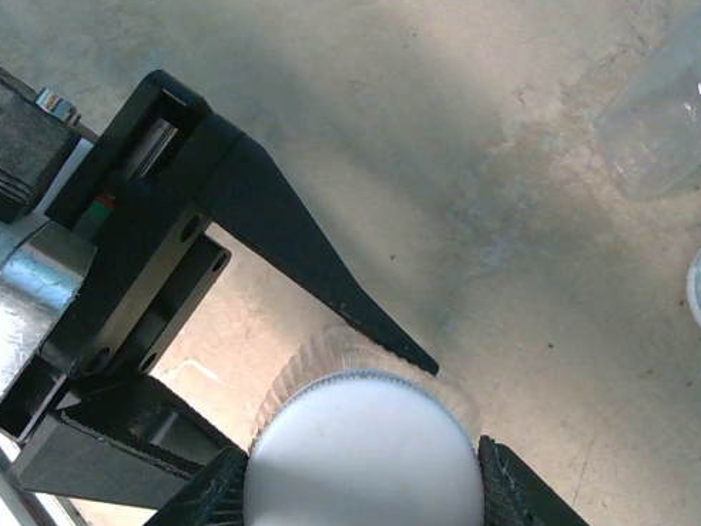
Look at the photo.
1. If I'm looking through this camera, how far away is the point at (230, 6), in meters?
Approx. 0.341 meters
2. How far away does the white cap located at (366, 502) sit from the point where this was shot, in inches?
Approx. 3.3 inches
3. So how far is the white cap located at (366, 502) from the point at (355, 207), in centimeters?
Approx. 23.7 centimeters
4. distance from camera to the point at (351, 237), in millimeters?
Approx. 309 millimeters
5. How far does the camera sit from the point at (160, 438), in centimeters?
Approx. 16.6 centimeters
